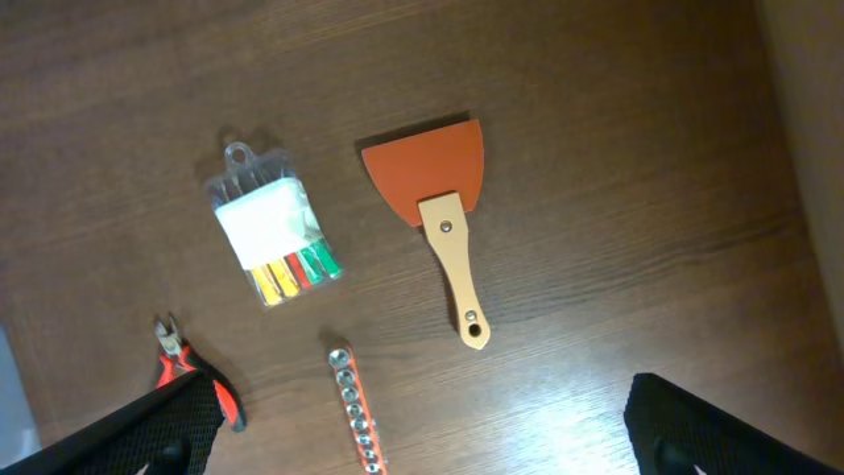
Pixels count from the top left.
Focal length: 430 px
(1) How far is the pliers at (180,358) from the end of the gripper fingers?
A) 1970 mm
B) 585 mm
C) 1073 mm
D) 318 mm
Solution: D)
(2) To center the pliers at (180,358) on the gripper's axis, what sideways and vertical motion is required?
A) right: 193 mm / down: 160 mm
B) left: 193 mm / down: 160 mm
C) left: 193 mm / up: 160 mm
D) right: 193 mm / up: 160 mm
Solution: B)
